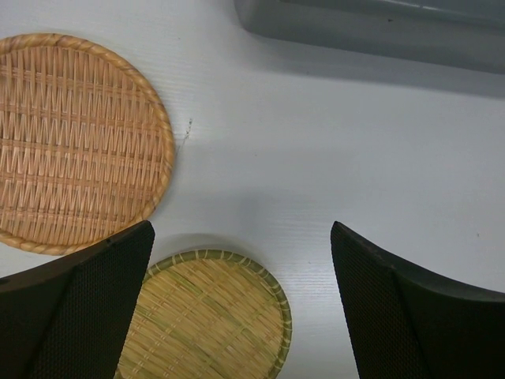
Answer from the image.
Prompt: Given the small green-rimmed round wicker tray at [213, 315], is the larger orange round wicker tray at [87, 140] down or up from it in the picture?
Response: Up.

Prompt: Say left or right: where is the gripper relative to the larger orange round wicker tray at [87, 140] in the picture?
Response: Right.

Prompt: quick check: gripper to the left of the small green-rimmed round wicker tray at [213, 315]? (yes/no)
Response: No.

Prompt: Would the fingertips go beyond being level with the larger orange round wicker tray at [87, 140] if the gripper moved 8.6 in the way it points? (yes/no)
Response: Yes.

